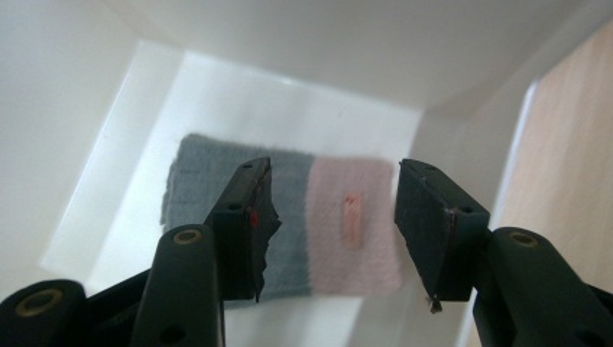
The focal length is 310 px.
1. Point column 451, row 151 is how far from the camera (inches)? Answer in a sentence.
The distance between the lens and point column 451, row 151 is 8.5 in.
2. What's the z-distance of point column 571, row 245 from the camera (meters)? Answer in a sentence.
The camera is separated from point column 571, row 245 by 0.198 m.
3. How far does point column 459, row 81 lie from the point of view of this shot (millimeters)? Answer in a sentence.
From where the picture was taken, point column 459, row 81 is about 177 mm away.
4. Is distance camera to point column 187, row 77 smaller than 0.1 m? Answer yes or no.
no
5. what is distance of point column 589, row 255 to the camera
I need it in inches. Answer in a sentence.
Point column 589, row 255 sits 7.7 in from the camera.
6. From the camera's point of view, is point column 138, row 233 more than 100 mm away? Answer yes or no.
yes
